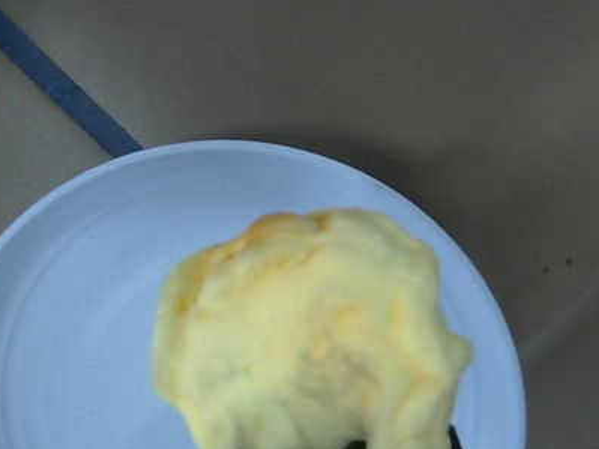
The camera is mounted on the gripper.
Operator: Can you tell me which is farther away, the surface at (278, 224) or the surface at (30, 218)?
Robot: the surface at (30, 218)
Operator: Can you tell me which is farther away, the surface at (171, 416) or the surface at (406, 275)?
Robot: the surface at (171, 416)
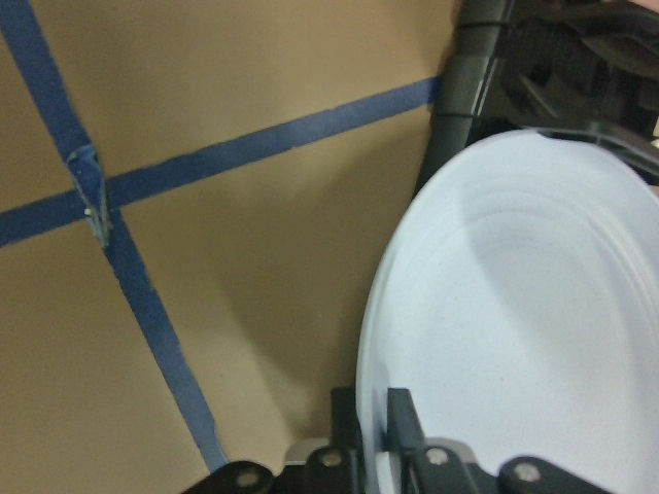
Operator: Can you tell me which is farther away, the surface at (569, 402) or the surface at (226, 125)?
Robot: the surface at (569, 402)
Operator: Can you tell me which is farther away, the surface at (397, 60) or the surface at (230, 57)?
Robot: the surface at (397, 60)
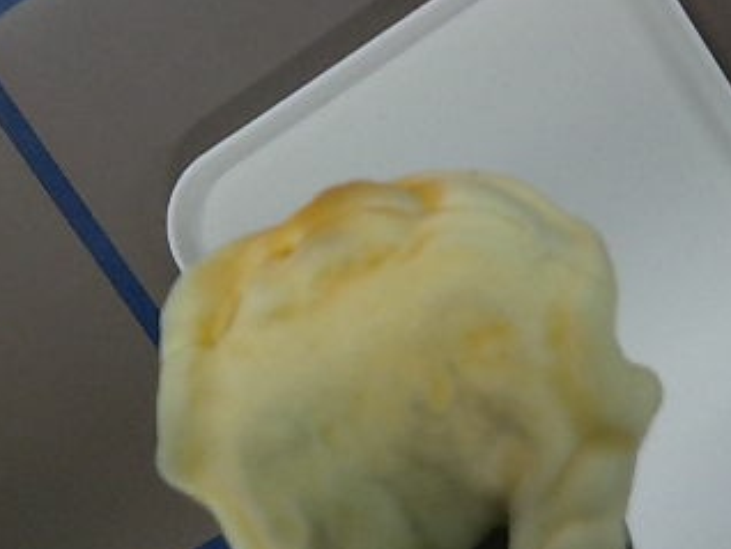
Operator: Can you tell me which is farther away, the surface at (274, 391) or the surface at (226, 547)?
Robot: the surface at (226, 547)
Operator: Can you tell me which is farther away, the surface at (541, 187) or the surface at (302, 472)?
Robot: the surface at (541, 187)
